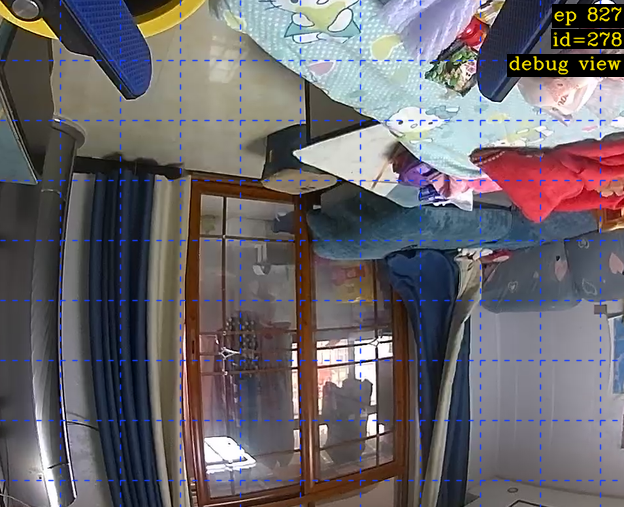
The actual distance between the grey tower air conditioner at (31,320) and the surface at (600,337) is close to 3.63 meters.
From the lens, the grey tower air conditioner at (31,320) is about 1.37 meters away.
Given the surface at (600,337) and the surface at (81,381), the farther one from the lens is the surface at (600,337).
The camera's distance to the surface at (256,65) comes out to 1.25 meters.
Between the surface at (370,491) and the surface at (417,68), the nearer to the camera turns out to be the surface at (417,68).
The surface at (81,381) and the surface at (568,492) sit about 3.78 meters from each other.
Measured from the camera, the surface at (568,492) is 2.52 meters away.
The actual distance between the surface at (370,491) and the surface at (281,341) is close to 1.52 meters.
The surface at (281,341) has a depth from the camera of 2.65 meters.
